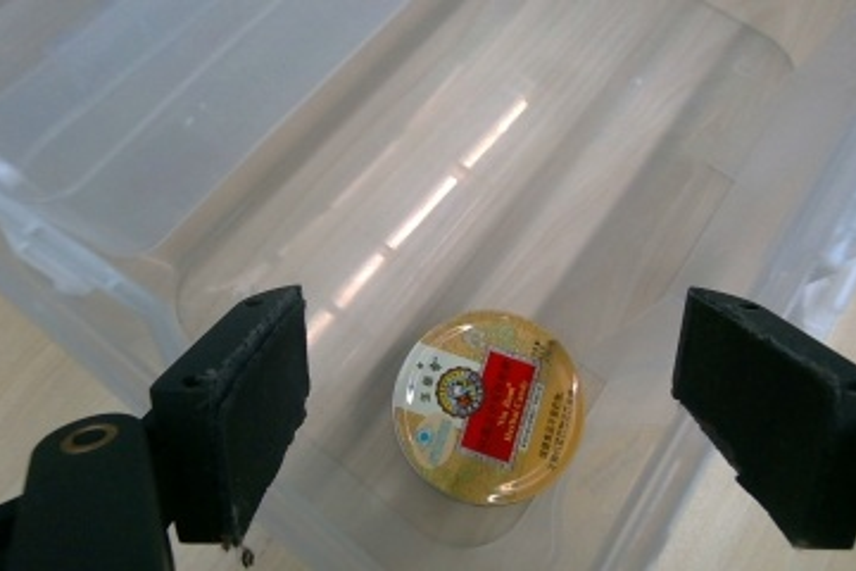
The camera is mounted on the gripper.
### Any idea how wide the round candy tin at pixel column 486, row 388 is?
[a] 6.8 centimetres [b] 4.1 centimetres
a

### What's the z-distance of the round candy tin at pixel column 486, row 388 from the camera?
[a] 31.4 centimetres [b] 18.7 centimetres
b

